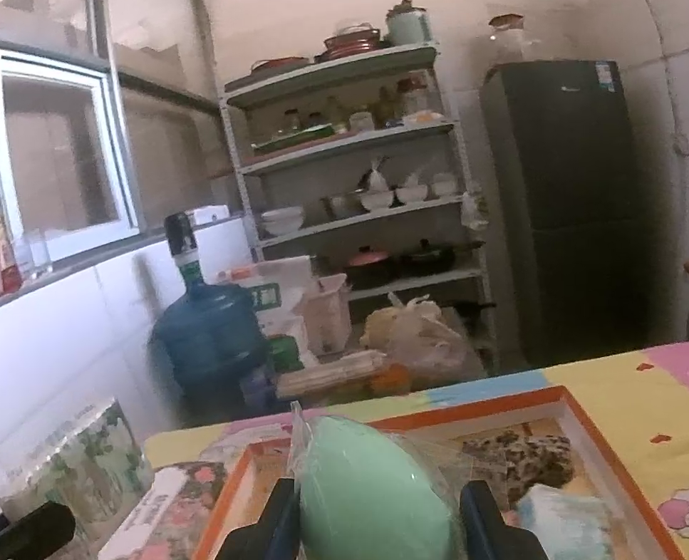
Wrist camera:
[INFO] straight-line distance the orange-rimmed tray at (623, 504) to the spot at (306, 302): 1.248 m
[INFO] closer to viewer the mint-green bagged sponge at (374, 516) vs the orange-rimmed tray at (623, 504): the mint-green bagged sponge
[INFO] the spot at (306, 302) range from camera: 1.423 m
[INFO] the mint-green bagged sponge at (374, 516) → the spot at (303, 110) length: 2.278 m
